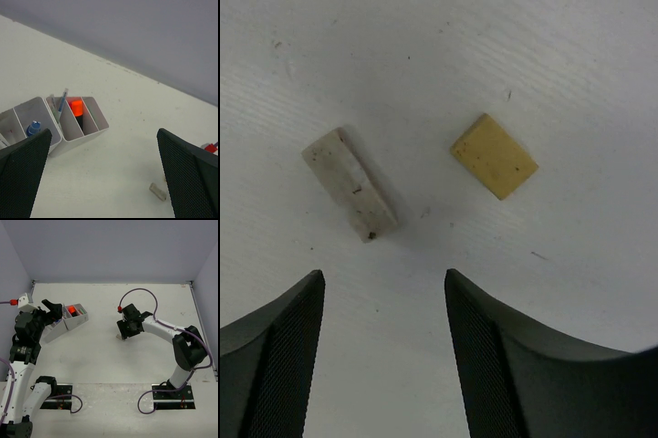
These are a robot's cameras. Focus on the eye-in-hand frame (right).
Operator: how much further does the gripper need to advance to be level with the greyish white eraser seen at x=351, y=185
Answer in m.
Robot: 0.038 m.
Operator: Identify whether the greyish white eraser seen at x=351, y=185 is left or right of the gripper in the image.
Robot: Left.
